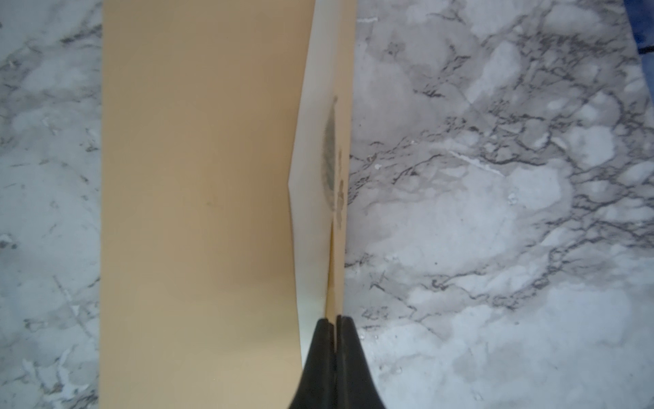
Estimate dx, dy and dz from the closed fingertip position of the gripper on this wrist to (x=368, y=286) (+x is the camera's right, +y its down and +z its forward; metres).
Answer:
(0.020, -0.009, 0.026)

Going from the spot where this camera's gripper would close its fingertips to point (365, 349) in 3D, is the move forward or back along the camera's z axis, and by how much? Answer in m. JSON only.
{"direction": "forward", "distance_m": 0.025}

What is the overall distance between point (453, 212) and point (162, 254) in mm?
149

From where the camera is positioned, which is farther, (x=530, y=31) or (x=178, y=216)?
(x=530, y=31)

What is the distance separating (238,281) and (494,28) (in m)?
0.186

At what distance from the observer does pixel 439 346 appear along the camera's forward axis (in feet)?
0.413

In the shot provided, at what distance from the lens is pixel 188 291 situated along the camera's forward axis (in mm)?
108

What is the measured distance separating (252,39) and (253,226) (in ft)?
0.269

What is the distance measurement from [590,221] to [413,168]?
11.2 cm

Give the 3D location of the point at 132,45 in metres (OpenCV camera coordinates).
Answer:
(-0.089, -0.066, 0.104)

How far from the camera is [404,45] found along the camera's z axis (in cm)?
12.2

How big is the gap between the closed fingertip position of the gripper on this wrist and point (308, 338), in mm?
25

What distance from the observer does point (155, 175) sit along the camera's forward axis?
105 mm

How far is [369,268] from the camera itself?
0.121 metres

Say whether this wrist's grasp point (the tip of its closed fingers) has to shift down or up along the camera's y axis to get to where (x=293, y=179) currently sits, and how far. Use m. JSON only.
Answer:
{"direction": "up", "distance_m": 0.062}

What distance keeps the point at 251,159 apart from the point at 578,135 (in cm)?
18.4

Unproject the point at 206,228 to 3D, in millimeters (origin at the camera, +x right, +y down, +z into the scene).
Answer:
(-57, 11, 108)

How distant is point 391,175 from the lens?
12.2 centimetres

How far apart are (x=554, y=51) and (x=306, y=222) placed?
6.55 inches

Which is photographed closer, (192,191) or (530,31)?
(192,191)

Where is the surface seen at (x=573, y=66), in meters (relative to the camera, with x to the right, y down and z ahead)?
(0.140, -0.073, 0.131)

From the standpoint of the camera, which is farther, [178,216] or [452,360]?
[452,360]

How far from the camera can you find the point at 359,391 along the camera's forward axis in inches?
2.40

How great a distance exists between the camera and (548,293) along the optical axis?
0.133m

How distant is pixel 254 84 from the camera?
0.108m
